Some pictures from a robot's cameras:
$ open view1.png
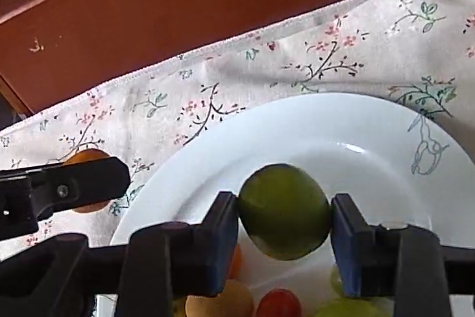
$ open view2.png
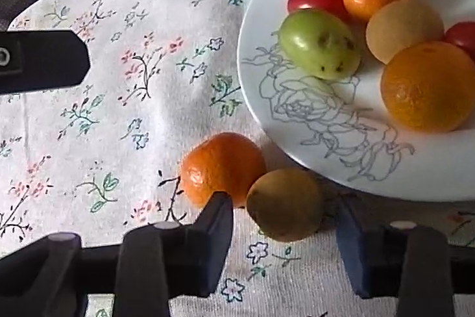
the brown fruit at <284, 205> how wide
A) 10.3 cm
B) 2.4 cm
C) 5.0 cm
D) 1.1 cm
B

